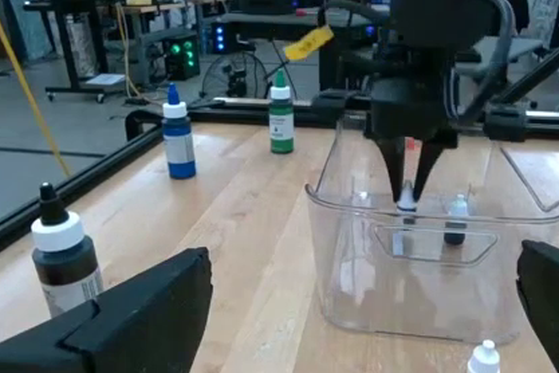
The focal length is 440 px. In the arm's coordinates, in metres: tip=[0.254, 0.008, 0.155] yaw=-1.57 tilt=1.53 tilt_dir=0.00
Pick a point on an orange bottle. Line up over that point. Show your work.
Orange bottle: pixel (483, 366)
Spot straight below the gripper: below the picture
Error right in the picture ~ 0.079 m
Error up in the picture ~ 0.083 m
Picture right, in the arm's axes = (cos(yaw), sin(yaw)) = (cos(-1.57), sin(-1.57)) = (0.001, -1.000)
Picture up, in the arm's axes = (-sin(yaw), cos(yaw)) = (1.000, 0.001)
Move = error right * picture right + error up * picture up = 0.079 * (0.001, -1.000) + 0.083 * (1.000, 0.001) = (0.083, -0.079) m
Goal = tip + move = (0.254, 0.008) + (0.083, -0.079) = (0.337, -0.071) m
Length of the move = sqrt(0.083**2 + (-0.079)**2) = 0.115 m
Lined up before moving (within 0.02 m)? 0.115 >= 0.02, so no
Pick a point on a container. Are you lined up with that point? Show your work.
Container: pixel (408, 283)
Spot straight below the gripper: below the picture
Error right in the picture ~ 0.046 m
Error up in the picture ~ 0.135 m
Picture right, in the arm's axes = (cos(yaw), sin(yaw)) = (cos(-1.57), sin(-1.57)) = (0.001, -1.000)
Picture up, in the arm's axes = (-sin(yaw), cos(yaw)) = (1.000, 0.001)
Move = error right * picture right + error up * picture up = 0.046 * (0.001, -1.000) + 0.135 * (1.000, 0.001) = (0.135, -0.046) m
Goal = tip + move = (0.254, 0.008) + (0.135, -0.046) = (0.389, -0.038) m
Length of the move = sqrt(0.135**2 + (-0.046)**2) = 0.143 m
Lined up (within 0.02 m)? 0.143 >= 0.02, so no
